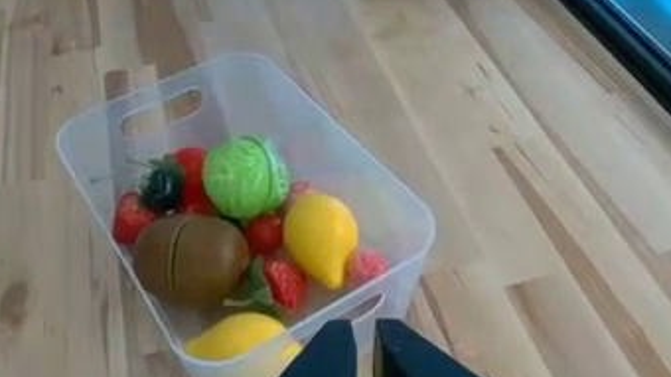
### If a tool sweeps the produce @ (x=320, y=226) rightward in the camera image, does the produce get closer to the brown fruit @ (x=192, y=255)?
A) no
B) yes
A

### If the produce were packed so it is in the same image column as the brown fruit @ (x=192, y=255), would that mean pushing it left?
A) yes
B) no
A

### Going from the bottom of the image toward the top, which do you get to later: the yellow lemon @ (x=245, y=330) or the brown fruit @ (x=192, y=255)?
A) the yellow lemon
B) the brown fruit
B

